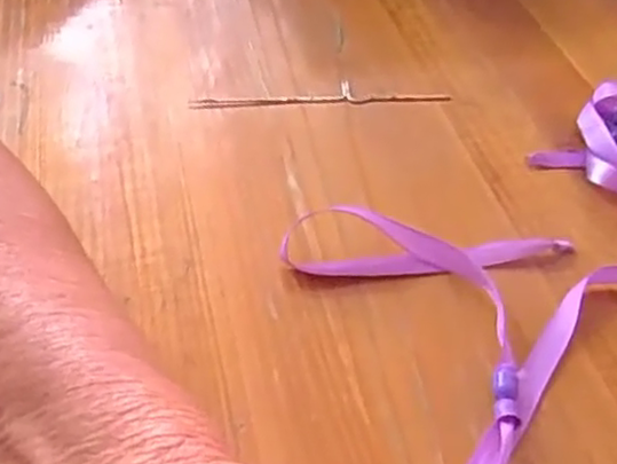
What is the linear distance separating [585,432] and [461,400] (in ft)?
0.13

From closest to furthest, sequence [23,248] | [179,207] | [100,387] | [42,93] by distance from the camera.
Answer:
[100,387] → [23,248] → [179,207] → [42,93]

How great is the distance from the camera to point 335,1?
1.402ft

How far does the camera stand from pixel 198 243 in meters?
0.30

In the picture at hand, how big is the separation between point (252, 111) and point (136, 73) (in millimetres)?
64

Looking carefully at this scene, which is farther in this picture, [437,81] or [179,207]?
[437,81]

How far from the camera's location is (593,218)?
1.073 ft

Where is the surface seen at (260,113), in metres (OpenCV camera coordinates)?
(-0.022, -0.055, 0.353)

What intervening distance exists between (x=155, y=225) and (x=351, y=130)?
107mm

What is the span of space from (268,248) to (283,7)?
178mm

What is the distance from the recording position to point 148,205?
0.31 m

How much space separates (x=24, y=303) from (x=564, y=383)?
0.18 m

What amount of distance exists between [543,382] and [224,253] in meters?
0.12

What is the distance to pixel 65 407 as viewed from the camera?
171 mm

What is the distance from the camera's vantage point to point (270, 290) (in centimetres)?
28.8

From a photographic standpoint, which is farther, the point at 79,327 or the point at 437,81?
the point at 437,81

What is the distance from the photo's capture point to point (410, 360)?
268mm

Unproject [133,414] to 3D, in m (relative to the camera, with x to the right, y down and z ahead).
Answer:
(-0.038, 0.039, 0.165)

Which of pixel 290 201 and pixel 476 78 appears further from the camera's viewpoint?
pixel 476 78

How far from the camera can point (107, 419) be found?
0.544 feet

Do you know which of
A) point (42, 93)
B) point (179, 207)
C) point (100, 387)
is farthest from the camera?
point (42, 93)

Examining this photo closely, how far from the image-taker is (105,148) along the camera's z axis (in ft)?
1.08

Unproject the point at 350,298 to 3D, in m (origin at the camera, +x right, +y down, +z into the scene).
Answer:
(0.015, 0.024, 0.284)
